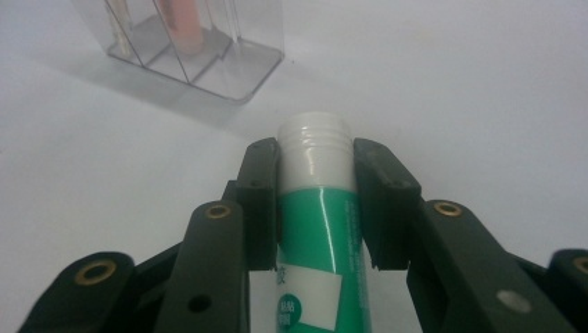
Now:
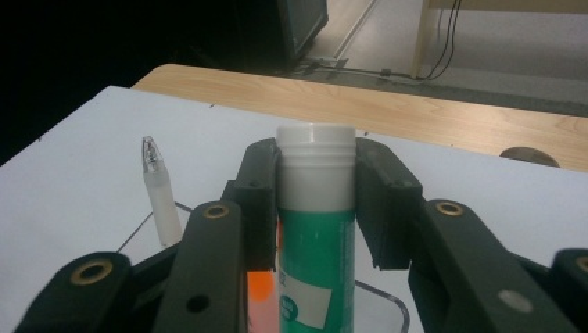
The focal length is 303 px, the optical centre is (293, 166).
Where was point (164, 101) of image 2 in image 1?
out of view
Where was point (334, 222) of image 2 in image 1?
moved
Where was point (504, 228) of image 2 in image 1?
out of view
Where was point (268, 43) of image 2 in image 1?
out of view
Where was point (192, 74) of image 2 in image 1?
out of view
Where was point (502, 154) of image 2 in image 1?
out of view
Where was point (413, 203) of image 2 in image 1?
on the gripper
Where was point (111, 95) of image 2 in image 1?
out of view
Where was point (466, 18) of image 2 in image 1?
out of view
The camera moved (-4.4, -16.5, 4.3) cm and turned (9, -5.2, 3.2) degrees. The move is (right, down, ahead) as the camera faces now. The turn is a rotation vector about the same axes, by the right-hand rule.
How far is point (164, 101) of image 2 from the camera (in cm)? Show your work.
Same point in image 1: out of view, so can't triangulate
Depth ≈ 40.9 cm
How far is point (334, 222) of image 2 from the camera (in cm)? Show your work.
Same point in image 1: it moved, so can't triangulate
Depth ≈ 9.3 cm
